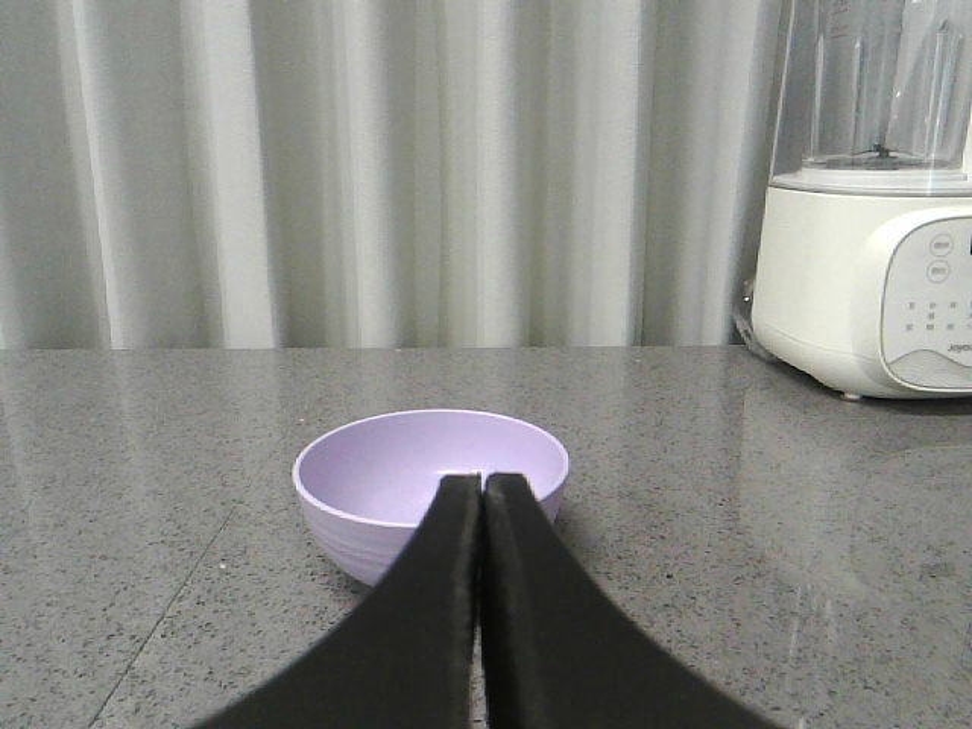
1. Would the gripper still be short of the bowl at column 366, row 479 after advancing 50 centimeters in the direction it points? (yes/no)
No.
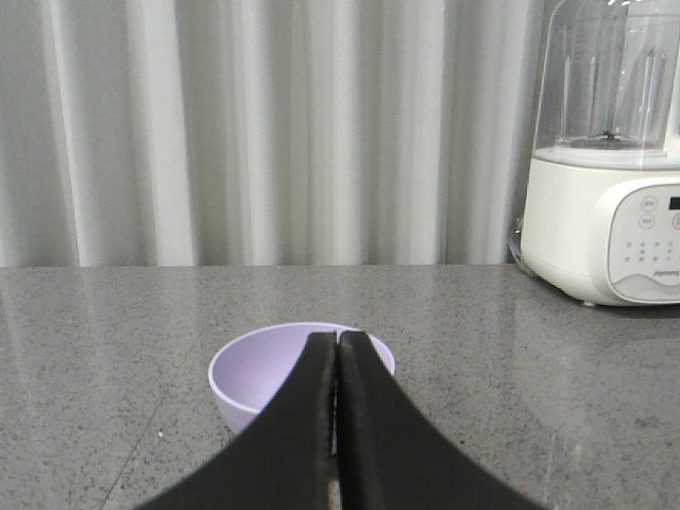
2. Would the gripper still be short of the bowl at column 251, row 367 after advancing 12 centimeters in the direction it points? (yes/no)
Yes.
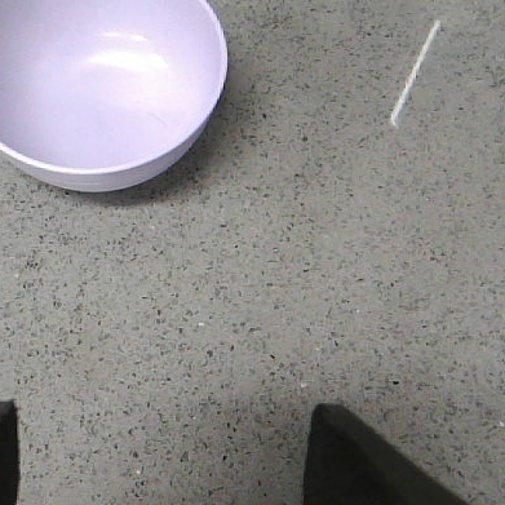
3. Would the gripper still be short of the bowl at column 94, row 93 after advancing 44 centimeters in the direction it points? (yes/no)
No.
